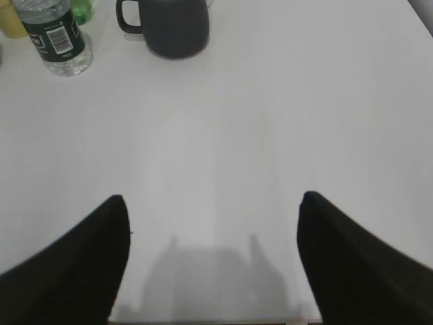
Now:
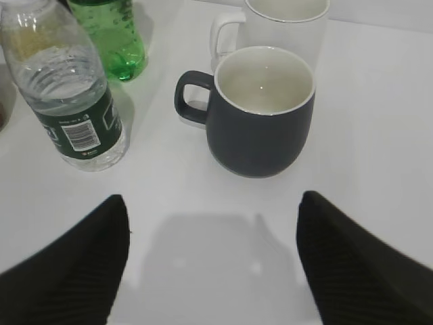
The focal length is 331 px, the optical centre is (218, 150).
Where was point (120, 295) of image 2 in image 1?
[106, 129]
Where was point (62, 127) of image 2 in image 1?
[46, 32]
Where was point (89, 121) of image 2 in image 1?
[63, 27]
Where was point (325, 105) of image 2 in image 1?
[223, 14]
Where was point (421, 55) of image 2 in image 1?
out of view
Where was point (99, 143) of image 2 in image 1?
[72, 47]
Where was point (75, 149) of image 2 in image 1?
[57, 52]
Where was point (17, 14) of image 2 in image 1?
out of view
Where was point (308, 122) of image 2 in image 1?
[204, 10]
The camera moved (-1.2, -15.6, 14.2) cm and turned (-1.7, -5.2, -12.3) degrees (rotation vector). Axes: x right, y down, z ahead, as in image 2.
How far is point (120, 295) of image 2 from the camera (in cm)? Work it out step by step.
Match in image 1: (106, 129)
Lens distortion: small
Corrected for the turn = (106, 129) rotated by (1.7, 5.2, 12.3) degrees = (146, 100)
Parallax in y = 100 - 295 = -195 px
Pixels from centre = 100 - 150 = -50 px
Depth = (focal length · move down - pixels from centre · move ahead) / parallax = (331 · (-15.6) - (-50) · 14.2) / (-195) = (-5163.6 - (-710)) / (-195) = -4453.6 / (-195) = 22.8 cm
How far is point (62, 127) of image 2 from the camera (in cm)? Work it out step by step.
Match in image 1: (46, 32)
Lens distortion: small
Corrected for the turn = (46, 32) rotated by (1.7, 5.2, 12.3) degrees = (109, -4)
Parallax in y = -4 - 127 = -131 px
Pixels from centre = -4 - 150 = -154 px
Depth = (focal length · move down - pixels from centre · move ahead) / parallax = (331 · (-15.6) - (-154) · 14.2) / (-131) = (-5163.6 - (-2186.8)) / (-131) = -2976.8 / (-131) = 22.7 cm
